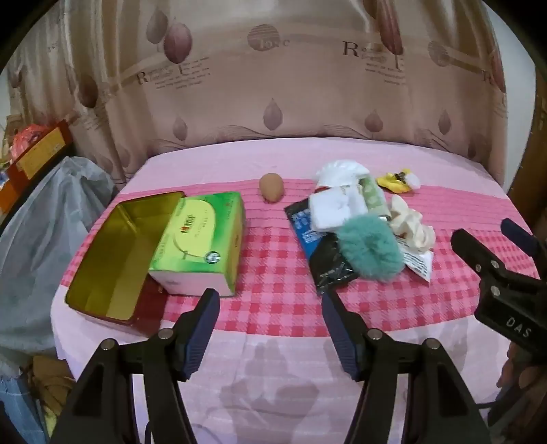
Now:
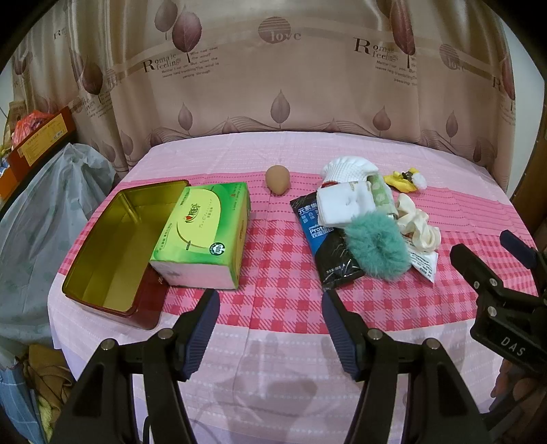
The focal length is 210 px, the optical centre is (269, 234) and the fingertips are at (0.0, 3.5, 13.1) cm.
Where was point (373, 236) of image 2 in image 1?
[366, 239]
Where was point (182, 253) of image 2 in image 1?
[179, 263]
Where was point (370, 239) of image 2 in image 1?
[362, 241]
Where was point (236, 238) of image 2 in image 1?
[231, 247]
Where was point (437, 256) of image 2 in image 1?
[432, 255]
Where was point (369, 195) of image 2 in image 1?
[361, 198]
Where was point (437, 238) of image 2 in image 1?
[431, 237]
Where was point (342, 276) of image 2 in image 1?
[335, 279]
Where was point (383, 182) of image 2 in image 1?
[375, 184]
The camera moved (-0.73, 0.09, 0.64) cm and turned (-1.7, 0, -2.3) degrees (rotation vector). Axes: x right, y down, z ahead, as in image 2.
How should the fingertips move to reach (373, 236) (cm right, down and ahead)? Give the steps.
Match in image 1: (366, 239)
Lens distortion: small
Without the rotation = (366, 239) rotated by (1.7, 0, 2.3) degrees = (366, 237)
Shift in x = 366 - 373 = -7 px, too small to triangulate
Estimated depth ≈ 21.5 cm
Right of the camera ≈ 11.7 cm
Down from the camera ≈ 0.2 cm
From the fingertips = (right, down, depth) - fingertips = (11.7, 0.2, 21.5) - (0.0, 3.5, 13.1) = (11.7, -3.3, 8.4) cm
Would closing now pinch that exact spot? no
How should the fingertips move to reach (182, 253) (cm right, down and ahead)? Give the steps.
Match in image 1: (179, 263)
Lens distortion: small
Without the rotation = (179, 263) rotated by (1.7, 0, 2.3) degrees = (178, 253)
Shift in x = 178 - 182 = -4 px, too small to triangulate
Estimated depth ≈ 19.9 cm
Right of the camera ≈ -8.9 cm
Down from the camera ≈ 1.9 cm
From the fingertips = (right, down, depth) - fingertips = (-8.9, 1.9, 19.9) - (0.0, 3.5, 13.1) = (-8.9, -1.6, 6.8) cm
Would closing now pinch that exact spot? no
